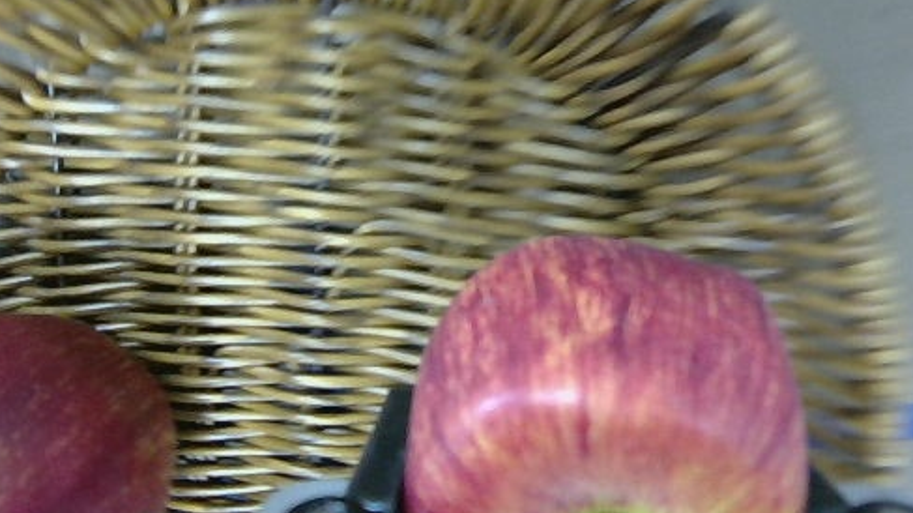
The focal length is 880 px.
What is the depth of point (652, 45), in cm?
18.3
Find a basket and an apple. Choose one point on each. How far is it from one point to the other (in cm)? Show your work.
Basket: pixel (350, 135), depth ≈ 20.2 cm
Apple: pixel (610, 424), depth ≈ 10.7 cm
Difference in the image plane ≈ 6.0 cm
Depth difference = 20.2 − 10.7 = 9.5 cm
Total distance = √(difference in the image plane² + depth difference²) = √(6.0² + 9.5²) = 11.2 cm
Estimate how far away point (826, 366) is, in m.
0.196
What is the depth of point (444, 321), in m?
0.129
